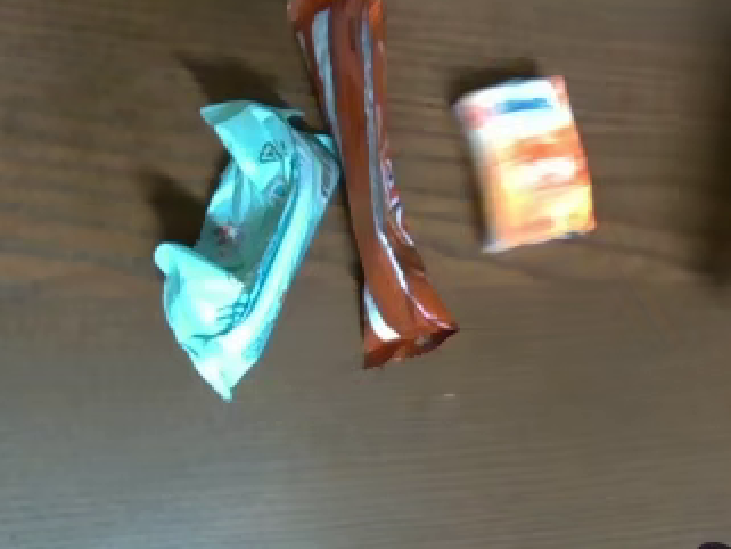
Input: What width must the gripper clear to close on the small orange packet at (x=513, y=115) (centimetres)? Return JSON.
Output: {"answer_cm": 5.0}
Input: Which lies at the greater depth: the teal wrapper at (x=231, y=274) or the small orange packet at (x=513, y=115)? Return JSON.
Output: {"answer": "small orange packet"}
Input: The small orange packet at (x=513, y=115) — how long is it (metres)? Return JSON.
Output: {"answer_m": 0.073}
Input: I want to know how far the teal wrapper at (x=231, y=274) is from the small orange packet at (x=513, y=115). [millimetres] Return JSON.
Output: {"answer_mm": 154}
